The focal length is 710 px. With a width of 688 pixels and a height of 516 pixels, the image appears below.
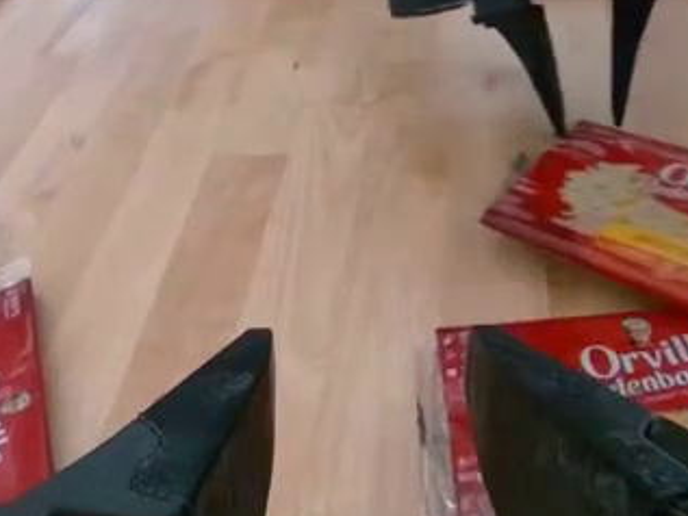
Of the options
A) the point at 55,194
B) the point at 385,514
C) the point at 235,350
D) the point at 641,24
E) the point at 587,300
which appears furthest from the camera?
the point at 55,194

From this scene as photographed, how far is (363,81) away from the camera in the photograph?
442 millimetres

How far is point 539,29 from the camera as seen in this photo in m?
0.36

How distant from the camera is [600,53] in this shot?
0.43 metres

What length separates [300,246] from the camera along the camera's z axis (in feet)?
1.16

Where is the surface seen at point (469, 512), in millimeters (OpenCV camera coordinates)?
(40, 82, 231)

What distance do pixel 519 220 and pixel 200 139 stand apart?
206 mm

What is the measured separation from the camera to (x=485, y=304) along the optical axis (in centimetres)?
31.4

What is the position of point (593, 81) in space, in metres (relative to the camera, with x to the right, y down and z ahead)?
(0.143, -0.102, 0.410)

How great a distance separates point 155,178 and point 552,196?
223 mm

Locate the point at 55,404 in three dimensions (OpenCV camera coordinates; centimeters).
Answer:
(-13.0, 6.6, 31.0)

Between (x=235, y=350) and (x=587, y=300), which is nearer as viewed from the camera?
(x=235, y=350)

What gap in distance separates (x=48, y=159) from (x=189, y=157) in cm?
9.9

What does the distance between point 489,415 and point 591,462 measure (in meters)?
0.03

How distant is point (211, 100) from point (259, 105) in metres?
0.04

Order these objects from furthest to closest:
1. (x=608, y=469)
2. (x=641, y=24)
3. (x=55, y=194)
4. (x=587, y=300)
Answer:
(x=55, y=194) > (x=641, y=24) > (x=587, y=300) > (x=608, y=469)

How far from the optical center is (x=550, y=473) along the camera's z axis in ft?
0.26

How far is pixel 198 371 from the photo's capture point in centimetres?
8.8

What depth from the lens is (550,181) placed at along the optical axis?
336mm

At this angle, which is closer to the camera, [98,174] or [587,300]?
[587,300]

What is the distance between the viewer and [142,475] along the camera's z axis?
0.06m

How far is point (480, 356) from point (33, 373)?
10.37 inches

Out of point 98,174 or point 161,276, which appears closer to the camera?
point 161,276
